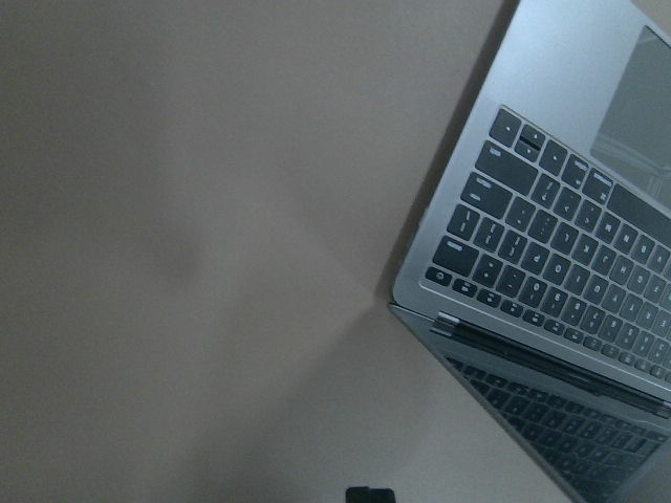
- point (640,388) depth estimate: 35 centimetres
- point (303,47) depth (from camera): 22 centimetres
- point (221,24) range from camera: 21 centimetres
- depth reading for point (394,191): 25 centimetres
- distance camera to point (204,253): 22 centimetres
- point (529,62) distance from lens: 26 centimetres
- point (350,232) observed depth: 25 centimetres
